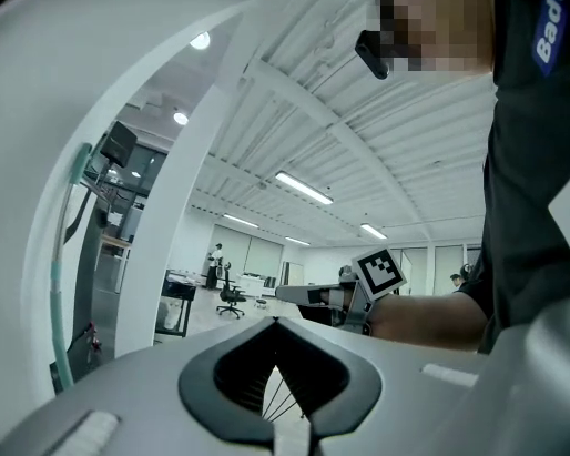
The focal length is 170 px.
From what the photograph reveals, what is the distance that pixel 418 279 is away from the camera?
12.811ft

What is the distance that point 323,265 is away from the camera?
543.0 cm

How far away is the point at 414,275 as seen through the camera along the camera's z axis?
4.023 m

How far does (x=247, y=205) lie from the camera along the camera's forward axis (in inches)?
184.03

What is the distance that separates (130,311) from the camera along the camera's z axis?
706 mm

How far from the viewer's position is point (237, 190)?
3830 mm

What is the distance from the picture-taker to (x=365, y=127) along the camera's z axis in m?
1.713

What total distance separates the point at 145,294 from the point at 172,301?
0.921m

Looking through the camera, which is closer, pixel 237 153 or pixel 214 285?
pixel 237 153

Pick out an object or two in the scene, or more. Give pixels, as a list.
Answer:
- handle (59, 280)

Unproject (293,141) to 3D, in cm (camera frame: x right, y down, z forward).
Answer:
(12.5, -120.2, 220.1)

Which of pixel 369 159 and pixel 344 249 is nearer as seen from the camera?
pixel 369 159

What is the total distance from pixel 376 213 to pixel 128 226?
773.4 cm

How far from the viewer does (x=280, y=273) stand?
223.59 inches

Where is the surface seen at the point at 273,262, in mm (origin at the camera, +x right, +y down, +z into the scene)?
(-392, 1176, 5625)

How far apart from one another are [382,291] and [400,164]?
2677 millimetres

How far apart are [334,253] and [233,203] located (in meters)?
3.521

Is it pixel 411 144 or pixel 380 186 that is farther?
pixel 380 186
